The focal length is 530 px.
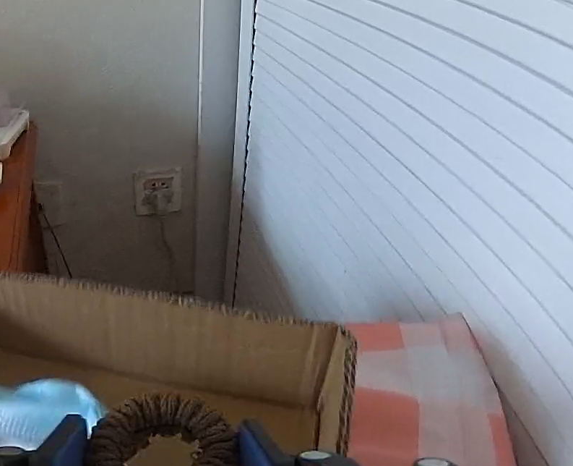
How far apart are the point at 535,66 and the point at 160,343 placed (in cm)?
28.0

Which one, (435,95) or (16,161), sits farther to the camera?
(16,161)

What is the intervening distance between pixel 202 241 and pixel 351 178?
52.6 cm

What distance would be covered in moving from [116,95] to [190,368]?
660 mm

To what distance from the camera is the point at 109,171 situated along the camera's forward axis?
0.899m

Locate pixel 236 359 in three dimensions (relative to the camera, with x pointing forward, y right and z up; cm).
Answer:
(27.8, -2.6, -6.7)

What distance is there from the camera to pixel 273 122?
29.68 inches

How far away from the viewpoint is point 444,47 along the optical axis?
383 mm

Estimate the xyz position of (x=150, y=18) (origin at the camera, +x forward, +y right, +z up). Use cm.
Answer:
(78.0, -19.6, 34.1)

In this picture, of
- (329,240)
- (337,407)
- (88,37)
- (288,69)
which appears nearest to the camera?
(337,407)

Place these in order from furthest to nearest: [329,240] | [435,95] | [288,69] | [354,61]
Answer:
[288,69]
[329,240]
[354,61]
[435,95]

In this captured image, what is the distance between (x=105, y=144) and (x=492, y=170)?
0.688 metres

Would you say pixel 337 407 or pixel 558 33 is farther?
pixel 558 33

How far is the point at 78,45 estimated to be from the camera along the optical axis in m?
0.758

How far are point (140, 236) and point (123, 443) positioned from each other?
0.896 metres

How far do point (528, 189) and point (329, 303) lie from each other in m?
0.350

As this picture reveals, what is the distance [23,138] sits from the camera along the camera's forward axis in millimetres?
701

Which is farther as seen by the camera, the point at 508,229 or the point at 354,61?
the point at 354,61

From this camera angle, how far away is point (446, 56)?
38.4cm

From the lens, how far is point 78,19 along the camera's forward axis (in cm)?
73.7

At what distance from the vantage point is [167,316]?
0.266 metres

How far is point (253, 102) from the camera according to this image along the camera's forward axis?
2.697ft

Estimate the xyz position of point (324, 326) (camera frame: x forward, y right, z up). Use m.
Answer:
(0.263, 0.019, -0.045)
